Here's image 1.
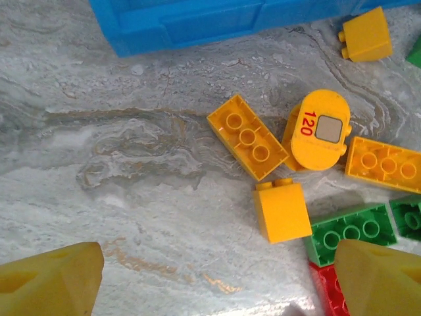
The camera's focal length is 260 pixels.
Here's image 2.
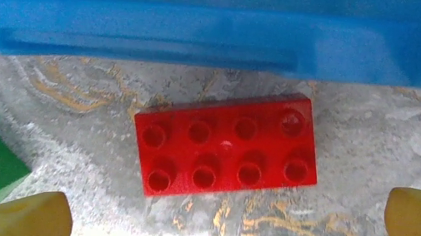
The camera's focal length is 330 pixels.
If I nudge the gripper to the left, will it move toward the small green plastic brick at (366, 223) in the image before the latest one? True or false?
false
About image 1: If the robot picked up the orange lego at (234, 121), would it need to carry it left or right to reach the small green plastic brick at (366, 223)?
right
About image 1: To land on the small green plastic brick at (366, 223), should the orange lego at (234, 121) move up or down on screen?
down
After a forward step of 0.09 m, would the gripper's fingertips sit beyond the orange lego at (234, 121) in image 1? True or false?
false
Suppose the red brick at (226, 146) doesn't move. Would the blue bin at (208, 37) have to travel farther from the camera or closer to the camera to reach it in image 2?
farther
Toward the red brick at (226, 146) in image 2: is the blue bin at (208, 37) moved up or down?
down
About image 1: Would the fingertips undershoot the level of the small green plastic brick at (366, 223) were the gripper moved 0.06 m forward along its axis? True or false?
true
